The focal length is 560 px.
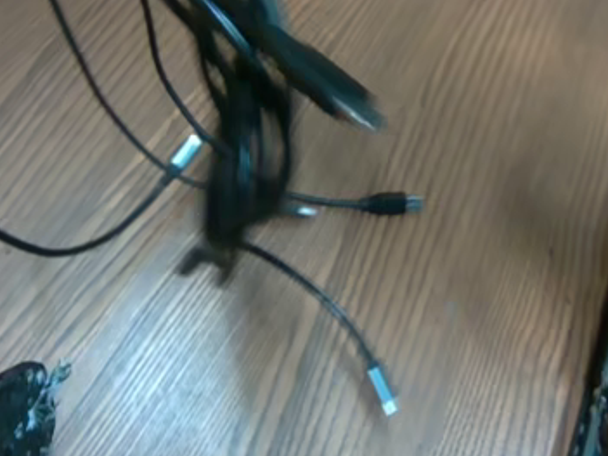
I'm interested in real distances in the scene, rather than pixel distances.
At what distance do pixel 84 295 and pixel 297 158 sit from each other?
0.181 meters

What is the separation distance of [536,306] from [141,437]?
0.287 m

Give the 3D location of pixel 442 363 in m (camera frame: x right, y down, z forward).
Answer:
(0.096, 0.093, 0.390)

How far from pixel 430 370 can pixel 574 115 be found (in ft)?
0.907

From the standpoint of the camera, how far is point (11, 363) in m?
0.360

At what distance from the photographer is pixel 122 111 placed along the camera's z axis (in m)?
0.441

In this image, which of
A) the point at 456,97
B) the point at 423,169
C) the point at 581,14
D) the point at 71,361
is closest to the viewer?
the point at 71,361

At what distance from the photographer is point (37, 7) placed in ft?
1.546

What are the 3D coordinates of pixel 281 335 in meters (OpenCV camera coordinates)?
(-0.015, 0.072, 0.385)

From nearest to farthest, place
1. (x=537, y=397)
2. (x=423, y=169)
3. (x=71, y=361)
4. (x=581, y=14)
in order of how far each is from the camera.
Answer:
(x=71, y=361) → (x=537, y=397) → (x=423, y=169) → (x=581, y=14)

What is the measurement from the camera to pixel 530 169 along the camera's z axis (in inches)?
18.27

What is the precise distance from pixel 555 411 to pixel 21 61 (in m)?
0.477

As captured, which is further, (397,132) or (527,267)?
(397,132)

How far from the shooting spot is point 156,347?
373 millimetres

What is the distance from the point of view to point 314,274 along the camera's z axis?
0.406m

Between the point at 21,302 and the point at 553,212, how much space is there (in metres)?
0.398

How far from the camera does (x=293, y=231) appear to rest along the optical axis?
1.368ft

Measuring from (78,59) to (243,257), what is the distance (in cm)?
21.4

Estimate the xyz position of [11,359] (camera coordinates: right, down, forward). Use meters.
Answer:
(-0.180, 0.081, 0.361)

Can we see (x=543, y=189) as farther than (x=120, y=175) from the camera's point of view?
Yes

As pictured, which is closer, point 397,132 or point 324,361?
point 324,361

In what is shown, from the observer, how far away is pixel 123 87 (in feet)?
1.476

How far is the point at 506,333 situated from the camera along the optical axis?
0.404 m
